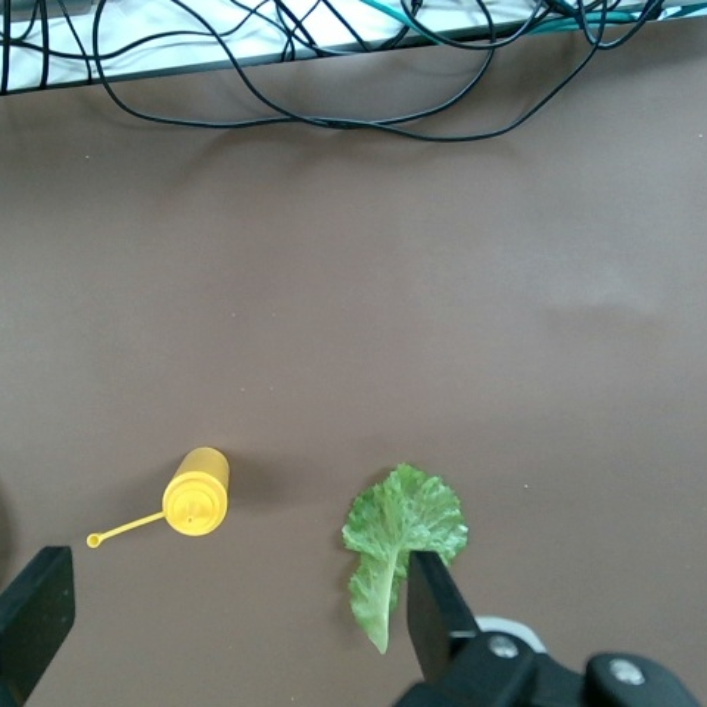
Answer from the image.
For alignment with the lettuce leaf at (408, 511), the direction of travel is right.
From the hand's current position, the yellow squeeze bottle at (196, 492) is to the left.
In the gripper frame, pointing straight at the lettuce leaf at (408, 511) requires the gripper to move down.
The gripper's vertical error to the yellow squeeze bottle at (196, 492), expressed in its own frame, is 6.8 centimeters down.
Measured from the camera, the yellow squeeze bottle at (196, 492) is 41.3 centimeters away.
